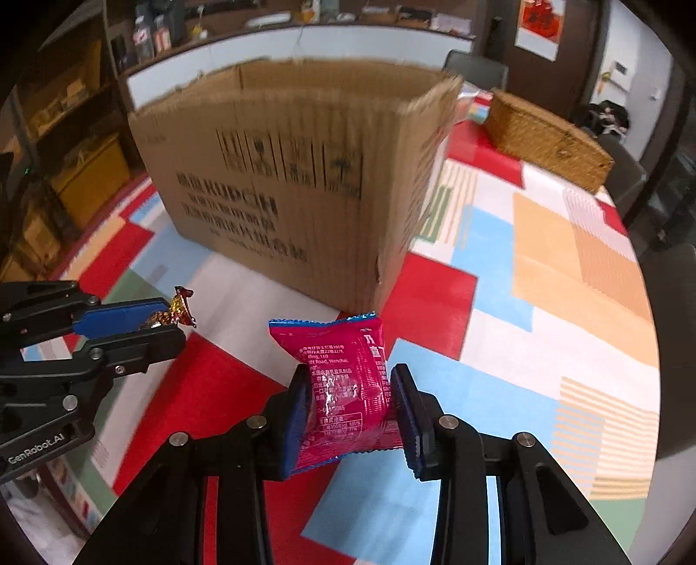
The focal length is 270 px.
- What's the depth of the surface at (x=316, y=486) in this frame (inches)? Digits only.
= 5.4
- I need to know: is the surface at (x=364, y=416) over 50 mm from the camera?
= yes
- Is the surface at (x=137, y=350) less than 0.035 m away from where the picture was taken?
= no
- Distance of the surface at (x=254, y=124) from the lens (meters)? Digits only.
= 0.092
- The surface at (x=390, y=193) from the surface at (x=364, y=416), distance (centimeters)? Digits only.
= 8.5
